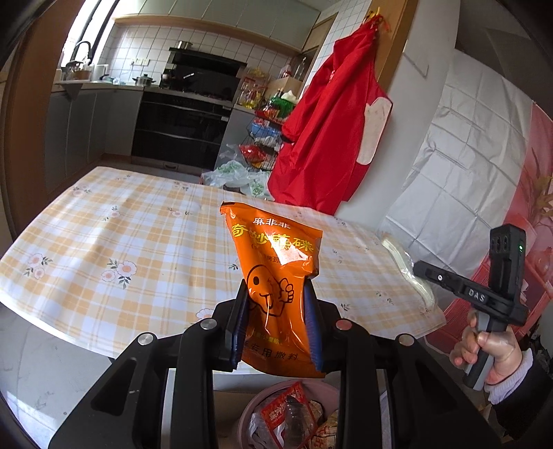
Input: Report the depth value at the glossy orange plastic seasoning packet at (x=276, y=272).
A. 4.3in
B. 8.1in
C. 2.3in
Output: A. 4.3in
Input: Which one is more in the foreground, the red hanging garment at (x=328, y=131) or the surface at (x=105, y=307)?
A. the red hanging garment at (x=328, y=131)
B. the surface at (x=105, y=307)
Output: B. the surface at (x=105, y=307)
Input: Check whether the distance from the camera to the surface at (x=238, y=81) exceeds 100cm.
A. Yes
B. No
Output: A. Yes
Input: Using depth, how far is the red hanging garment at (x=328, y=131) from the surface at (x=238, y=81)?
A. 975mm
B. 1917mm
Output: B. 1917mm
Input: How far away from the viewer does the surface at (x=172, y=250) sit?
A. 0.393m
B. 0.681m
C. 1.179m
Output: A. 0.393m
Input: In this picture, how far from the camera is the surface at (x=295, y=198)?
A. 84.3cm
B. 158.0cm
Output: A. 84.3cm
